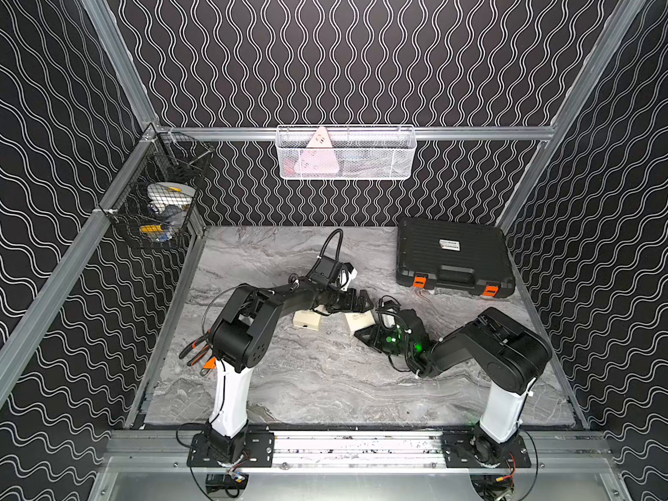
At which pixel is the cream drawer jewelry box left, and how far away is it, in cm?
(302, 318), 95.5 cm
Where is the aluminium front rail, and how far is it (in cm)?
(564, 452), 77.3 cm
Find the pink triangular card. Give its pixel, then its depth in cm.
(320, 157), 87.8 cm
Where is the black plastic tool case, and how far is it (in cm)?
(431, 254), 106.5 cm
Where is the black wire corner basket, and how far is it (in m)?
(153, 204), 0.845 m
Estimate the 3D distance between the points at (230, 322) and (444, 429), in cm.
61.4
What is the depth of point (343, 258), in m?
1.137
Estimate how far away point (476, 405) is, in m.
0.833
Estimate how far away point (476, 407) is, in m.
0.829
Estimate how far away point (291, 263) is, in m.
1.120
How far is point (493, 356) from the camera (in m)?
0.506
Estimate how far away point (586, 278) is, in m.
0.826
